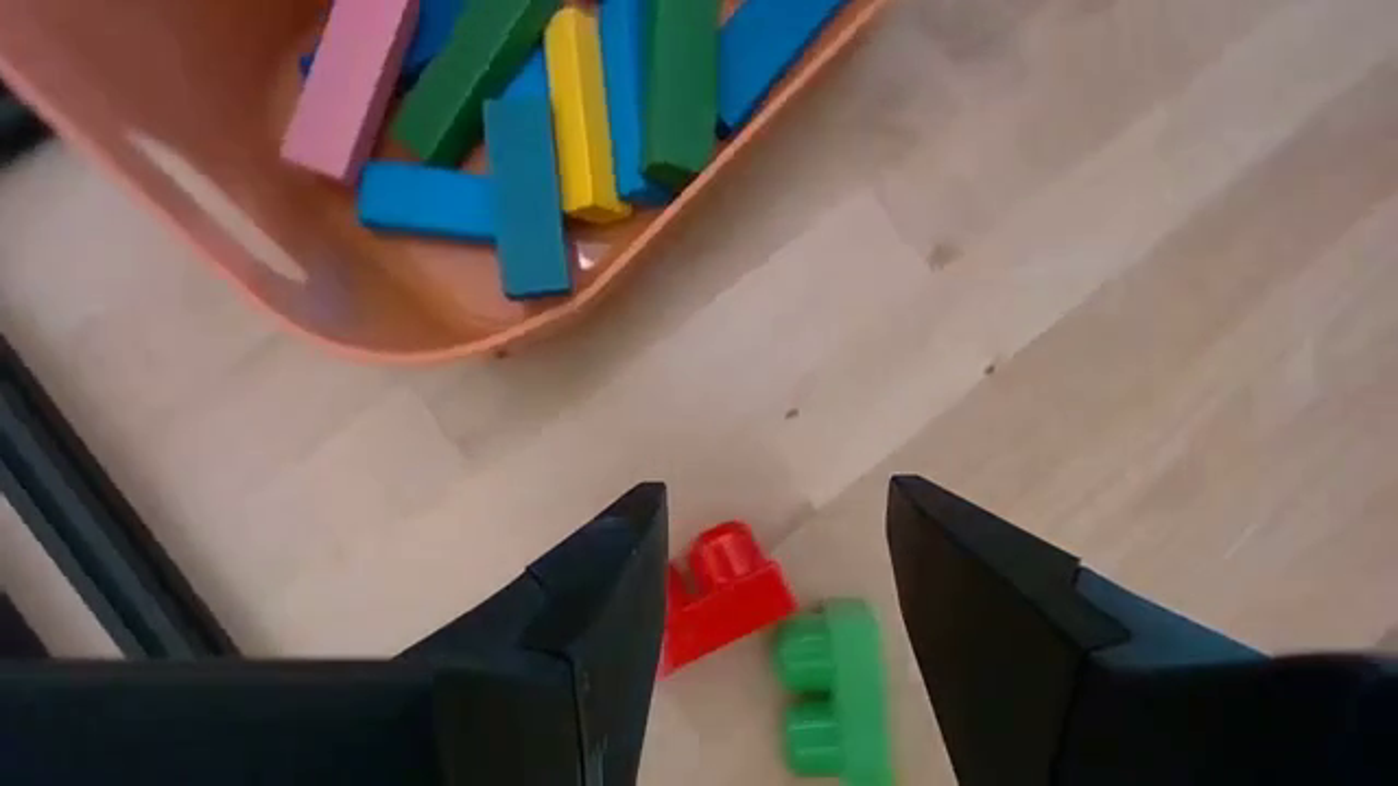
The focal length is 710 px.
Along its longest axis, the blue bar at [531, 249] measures 7 cm.
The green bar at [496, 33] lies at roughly 25 cm from the camera.
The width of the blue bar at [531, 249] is 2 cm.
